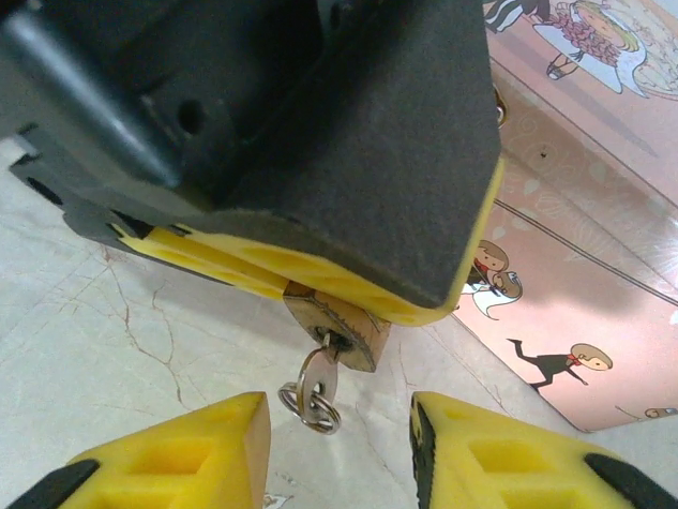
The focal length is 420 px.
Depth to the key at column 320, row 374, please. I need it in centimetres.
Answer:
Approximately 9.6cm.
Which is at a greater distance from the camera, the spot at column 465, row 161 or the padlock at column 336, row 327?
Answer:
Probably the padlock at column 336, row 327.
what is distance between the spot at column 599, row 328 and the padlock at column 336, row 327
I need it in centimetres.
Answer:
Estimated: 9.2cm.
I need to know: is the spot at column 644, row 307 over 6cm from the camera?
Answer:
yes
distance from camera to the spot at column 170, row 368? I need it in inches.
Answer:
The depth is 4.9in.
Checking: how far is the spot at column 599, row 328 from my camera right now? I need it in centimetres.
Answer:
Its depth is about 13.0cm.
